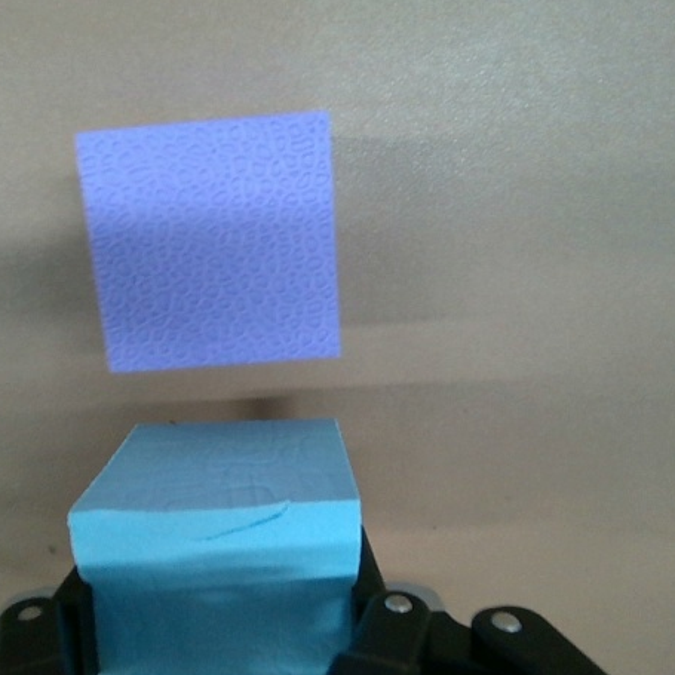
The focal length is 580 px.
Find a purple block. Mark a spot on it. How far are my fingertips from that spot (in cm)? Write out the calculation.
Where the fingertips would meet: pixel (232, 558), depth ≈ 16.4 cm
Purple block: pixel (212, 242), depth ≈ 13.4 cm
Forward = object depth - fingertip depth = 13.4 - 16.4 = -3.0 cm
Right of the fingertips ≈ -0.3 cm
Down from the fingertips ≈ -8.5 cm
Straight-line distance = √(forward² + right² + down²) = √((-3.0)² + (-0.3)² + (-8.5)²) = 9.0 cm
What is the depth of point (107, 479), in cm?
13.6
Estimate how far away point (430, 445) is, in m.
0.215
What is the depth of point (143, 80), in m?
0.182
